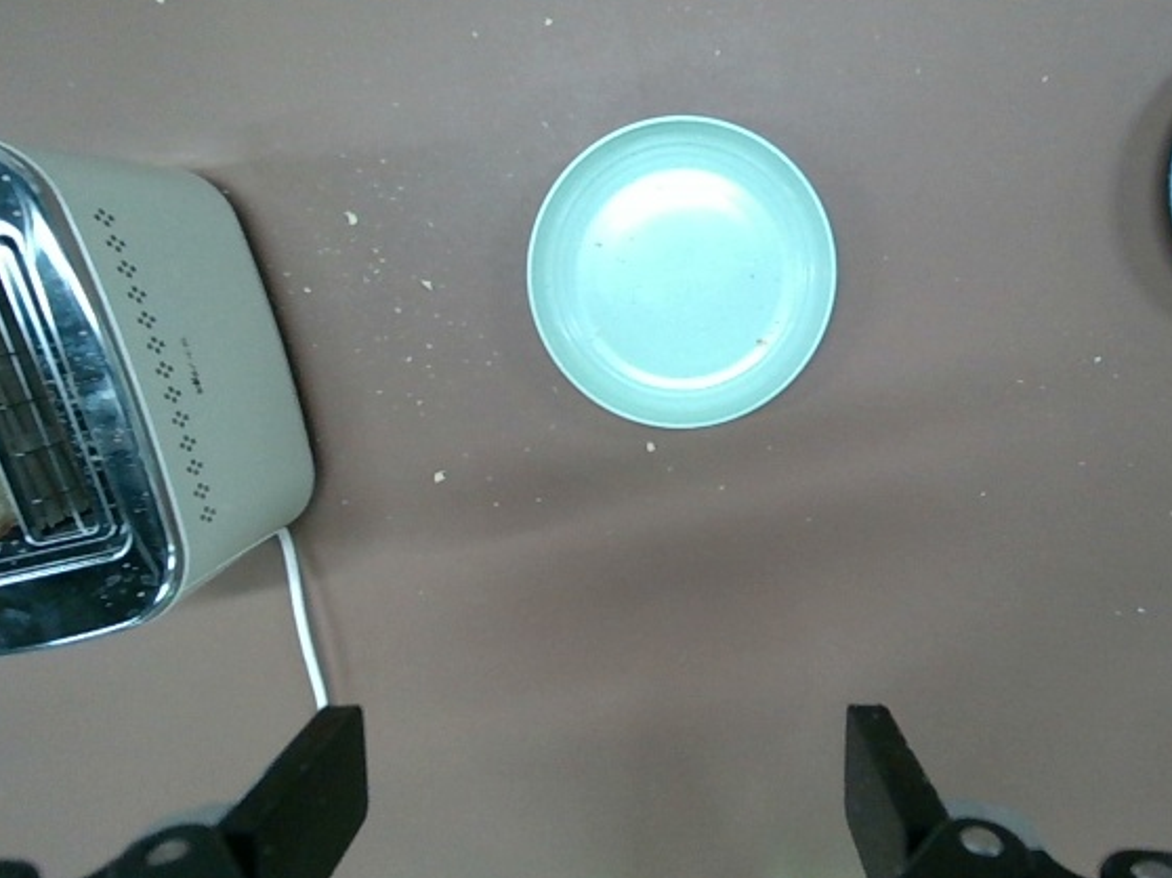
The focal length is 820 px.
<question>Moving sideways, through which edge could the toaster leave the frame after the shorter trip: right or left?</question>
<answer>left</answer>
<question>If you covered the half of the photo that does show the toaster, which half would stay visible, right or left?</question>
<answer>right</answer>
